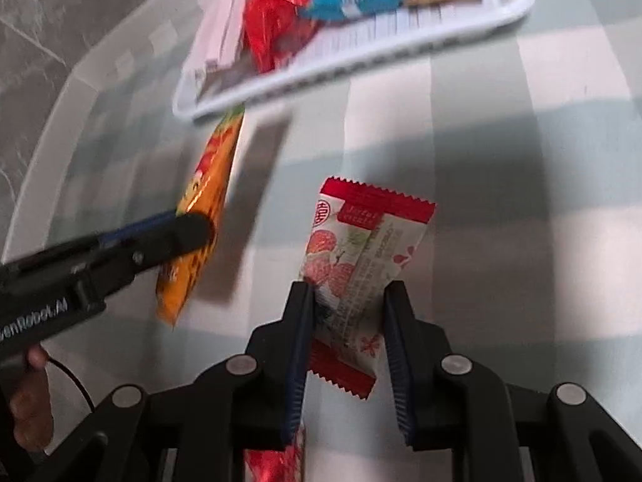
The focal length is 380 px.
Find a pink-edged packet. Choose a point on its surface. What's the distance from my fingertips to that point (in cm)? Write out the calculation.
Where the fingertips would meet: at (349, 296), depth ≈ 12.9 cm
Pink-edged packet: at (367, 232), depth ≈ 11.9 cm
Ahead = object depth − fingertip depth = 11.9 − 12.9 = -1.0 cm
Right of the fingertips ≈ 0.6 cm
Down from the fingertips ≈ -2.4 cm
Total distance = √(ahead² + right² + down²) = √((-1.0)² + 0.6² + (-2.4)²) = 2.7 cm
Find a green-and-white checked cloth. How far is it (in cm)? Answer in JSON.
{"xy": [632, 164], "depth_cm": 13.5}
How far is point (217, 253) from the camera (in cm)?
23.8
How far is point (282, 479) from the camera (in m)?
0.140
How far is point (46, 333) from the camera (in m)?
0.095
